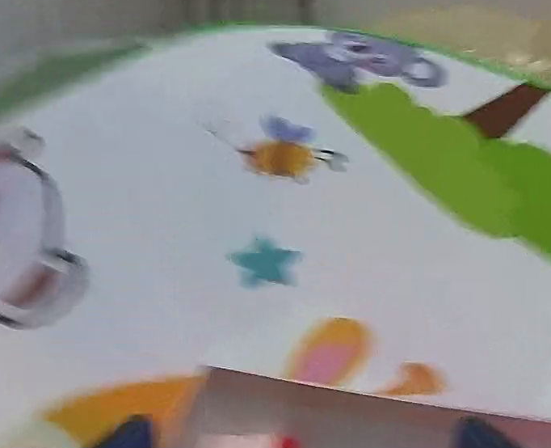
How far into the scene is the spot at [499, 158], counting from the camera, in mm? 515mm
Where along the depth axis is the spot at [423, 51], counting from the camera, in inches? 24.1in
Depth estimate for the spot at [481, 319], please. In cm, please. 38.8cm
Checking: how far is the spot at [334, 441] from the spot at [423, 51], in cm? 46.5cm
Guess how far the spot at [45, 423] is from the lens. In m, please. 0.318m
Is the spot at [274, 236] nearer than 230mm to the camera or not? no
